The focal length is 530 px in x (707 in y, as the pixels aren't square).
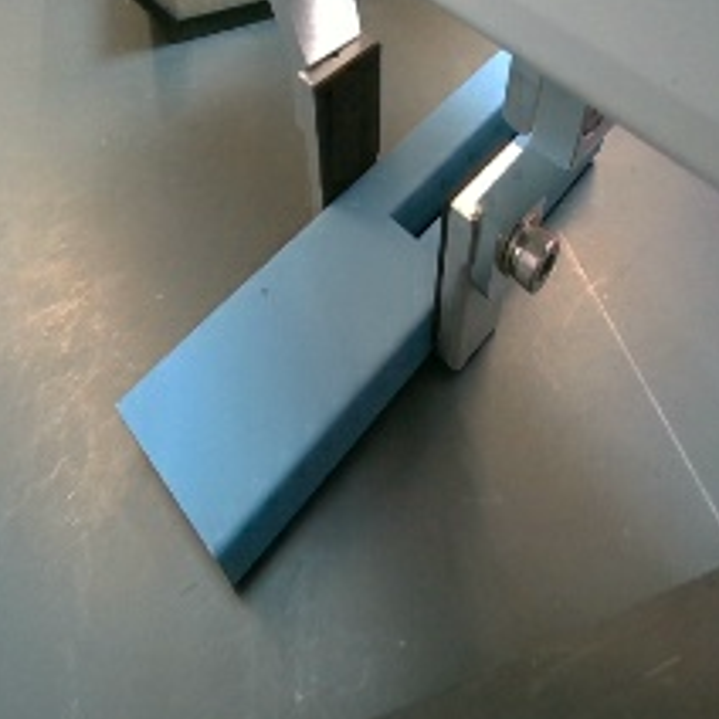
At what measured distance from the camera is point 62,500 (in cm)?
12.8

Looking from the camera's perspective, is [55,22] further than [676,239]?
Yes

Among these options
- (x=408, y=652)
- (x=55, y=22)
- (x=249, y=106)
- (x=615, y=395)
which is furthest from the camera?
(x=55, y=22)

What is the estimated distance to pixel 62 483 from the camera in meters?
0.131

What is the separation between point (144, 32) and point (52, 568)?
17.3cm

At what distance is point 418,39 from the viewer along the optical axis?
210mm

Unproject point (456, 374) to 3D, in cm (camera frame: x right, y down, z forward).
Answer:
(2.5, 0.3, 13.8)

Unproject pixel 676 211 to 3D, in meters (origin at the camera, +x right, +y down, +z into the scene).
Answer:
(0.098, -0.034, 0.160)

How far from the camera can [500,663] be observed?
0.106m

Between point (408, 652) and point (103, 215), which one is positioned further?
point (103, 215)

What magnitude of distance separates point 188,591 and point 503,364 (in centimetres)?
8.7

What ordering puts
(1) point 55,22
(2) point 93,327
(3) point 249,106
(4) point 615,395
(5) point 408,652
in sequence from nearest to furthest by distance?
(5) point 408,652
(4) point 615,395
(2) point 93,327
(3) point 249,106
(1) point 55,22

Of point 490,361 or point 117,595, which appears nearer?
point 117,595

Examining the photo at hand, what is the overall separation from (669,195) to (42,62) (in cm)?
23.8

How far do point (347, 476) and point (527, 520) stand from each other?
4.2 centimetres

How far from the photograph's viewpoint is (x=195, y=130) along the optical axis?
191 mm

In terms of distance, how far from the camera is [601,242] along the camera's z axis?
156mm

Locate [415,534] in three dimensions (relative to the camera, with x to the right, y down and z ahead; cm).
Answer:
(1.3, 3.0, 11.9)

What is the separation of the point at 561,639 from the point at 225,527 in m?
0.071

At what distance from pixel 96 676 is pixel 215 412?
0.155 ft

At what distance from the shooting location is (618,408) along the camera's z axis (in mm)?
130

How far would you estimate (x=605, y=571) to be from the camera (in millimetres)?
113

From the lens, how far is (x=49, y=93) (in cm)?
20.7
